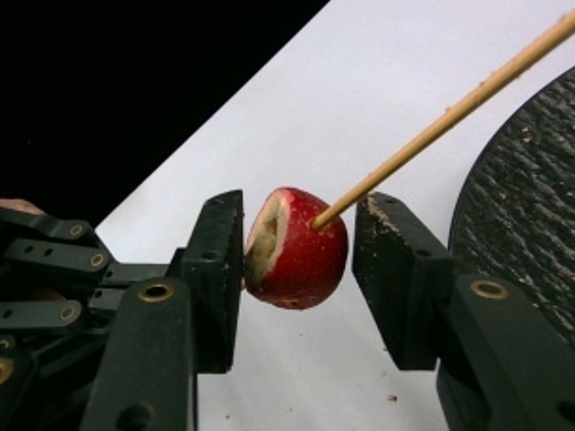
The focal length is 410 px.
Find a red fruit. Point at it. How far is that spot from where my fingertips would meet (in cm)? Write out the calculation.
Where the fingertips would meet: pixel (305, 227), depth ≈ 11.2 cm
Red fruit: pixel (296, 253), depth ≈ 8.5 cm
Ahead = object depth − fingertip depth = 8.5 − 11.2 = -2.7 cm
Right of the fingertips ≈ -0.4 cm
Down from the fingertips ≈ 0.4 cm
Distance = √(ahead² + right² + down²) = √((-2.7)² + (-0.4)² + 0.4²) = 2.8 cm
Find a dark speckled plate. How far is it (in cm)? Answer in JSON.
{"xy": [564, 219], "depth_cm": 15.2}
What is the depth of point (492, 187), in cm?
16.9
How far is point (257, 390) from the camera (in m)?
0.20
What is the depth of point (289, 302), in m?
0.09
